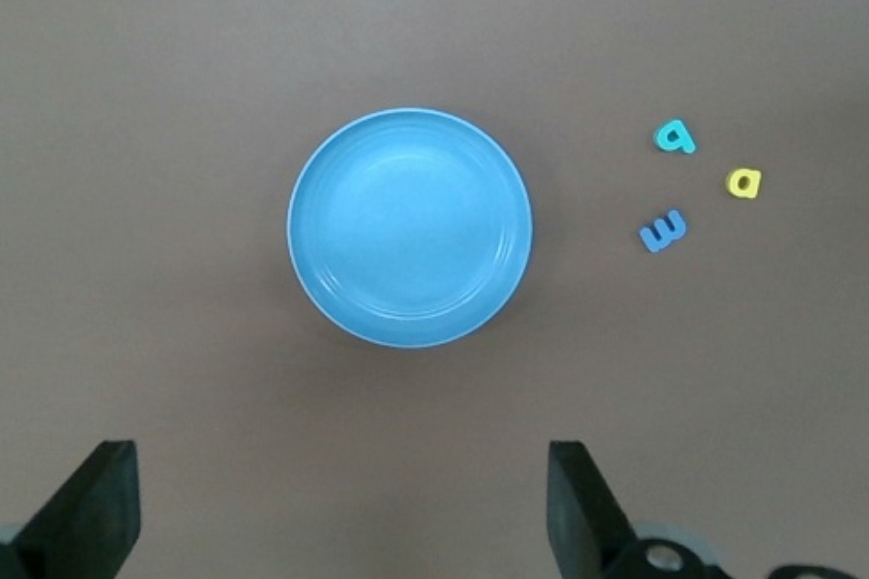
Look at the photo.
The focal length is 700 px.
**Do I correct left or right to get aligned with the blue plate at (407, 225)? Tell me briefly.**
That's right.

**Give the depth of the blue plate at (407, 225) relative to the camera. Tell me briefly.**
Close to 22.9 inches.

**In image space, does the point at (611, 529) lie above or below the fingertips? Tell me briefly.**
The point at (611, 529) appears below the fingertips in the image.

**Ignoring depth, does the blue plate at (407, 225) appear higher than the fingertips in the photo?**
Yes.

